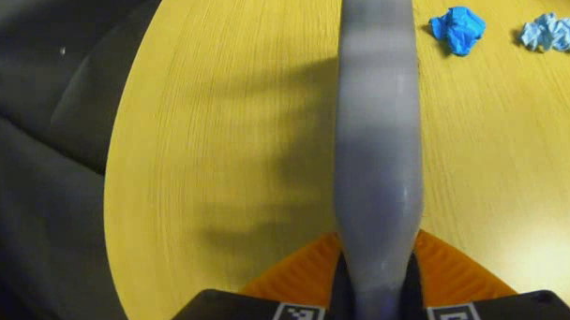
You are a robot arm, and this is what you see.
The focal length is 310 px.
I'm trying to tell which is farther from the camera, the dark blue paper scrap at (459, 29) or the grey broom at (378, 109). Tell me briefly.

The dark blue paper scrap is the more distant one.

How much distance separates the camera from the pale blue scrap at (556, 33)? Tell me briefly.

Somewhere near 152mm.

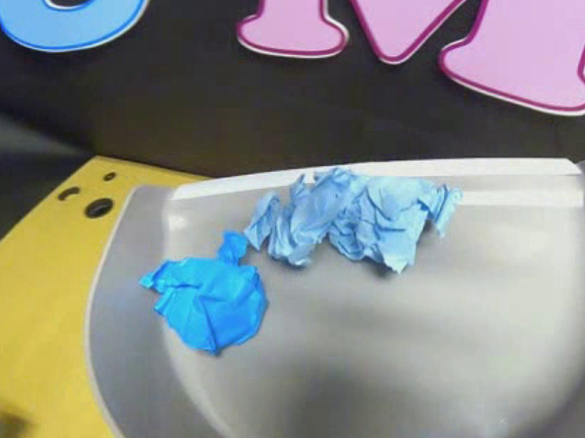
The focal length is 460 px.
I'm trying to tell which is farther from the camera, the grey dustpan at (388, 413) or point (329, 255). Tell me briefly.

Point (329, 255) is the more distant one.

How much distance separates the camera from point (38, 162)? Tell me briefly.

Somewhere near 819mm.

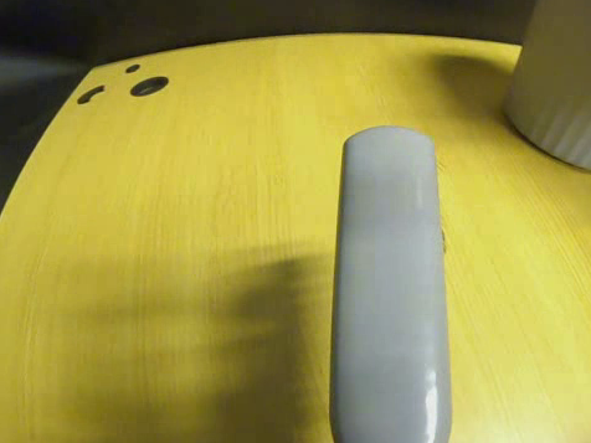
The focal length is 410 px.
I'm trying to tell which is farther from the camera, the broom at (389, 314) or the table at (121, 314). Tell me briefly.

The table is the more distant one.

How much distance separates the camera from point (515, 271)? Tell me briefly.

Somewhere near 273mm.

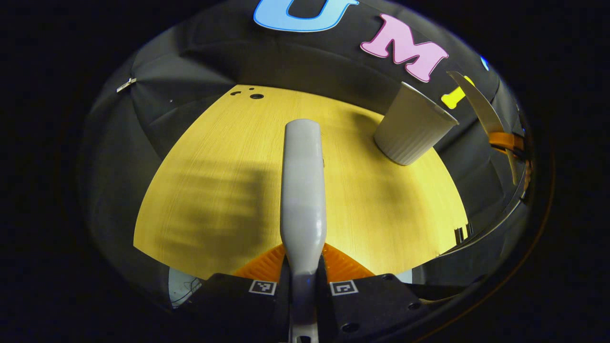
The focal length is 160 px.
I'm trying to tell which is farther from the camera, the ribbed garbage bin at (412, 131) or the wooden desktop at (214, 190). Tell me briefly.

The ribbed garbage bin is the more distant one.

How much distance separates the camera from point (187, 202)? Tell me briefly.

Somewhere near 215mm.

